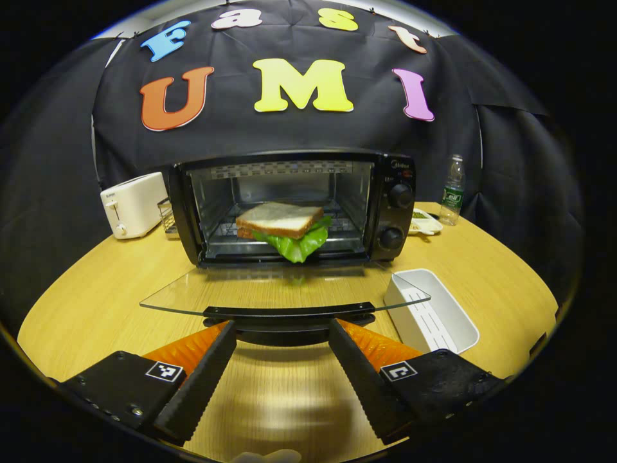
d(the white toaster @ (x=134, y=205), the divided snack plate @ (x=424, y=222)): 0.680 metres.
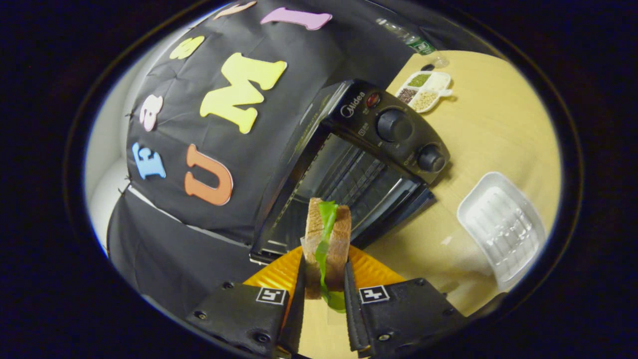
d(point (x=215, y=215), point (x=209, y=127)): 0.569 metres.
